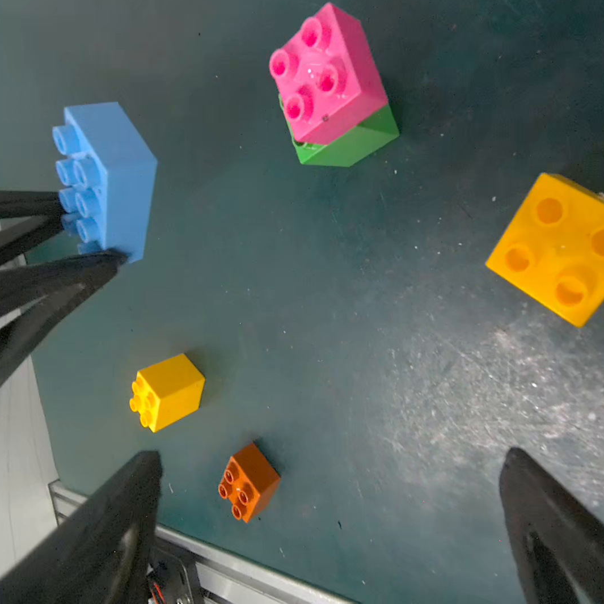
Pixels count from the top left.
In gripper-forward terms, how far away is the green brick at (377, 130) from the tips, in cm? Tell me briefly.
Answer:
Roughly 10.5 cm ahead of the tips.
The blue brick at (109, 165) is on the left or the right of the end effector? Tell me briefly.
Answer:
Left for the blue brick at (109, 165).
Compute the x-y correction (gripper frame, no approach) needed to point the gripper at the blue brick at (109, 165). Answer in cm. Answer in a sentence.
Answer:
The in-plane displacement from the gripper axis to the blue brick at (109, 165) amounts to 7.9 cm left and 5.3 cm up.
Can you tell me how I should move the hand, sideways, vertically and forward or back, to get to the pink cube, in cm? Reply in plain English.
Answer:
0.0 cm right, 8.3 cm up and 7.9 cm forward in the hand's frame.
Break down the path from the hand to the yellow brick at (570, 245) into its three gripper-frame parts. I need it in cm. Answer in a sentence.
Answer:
The fingertips need to go 7.2 cm right, 4.1 cm up and 3.9 cm forward.
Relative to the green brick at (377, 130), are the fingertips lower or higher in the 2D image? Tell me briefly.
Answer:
In the 2D image, the fingertips appear lower than the green brick at (377, 130).
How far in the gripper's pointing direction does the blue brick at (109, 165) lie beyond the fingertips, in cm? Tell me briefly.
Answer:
The blue brick at (109, 165): 7.6 cm.
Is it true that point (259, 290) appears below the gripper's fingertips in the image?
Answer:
No.
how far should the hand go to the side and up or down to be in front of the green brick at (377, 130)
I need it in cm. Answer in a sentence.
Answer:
It needs 2.3 cm right and 6.0 cm up.
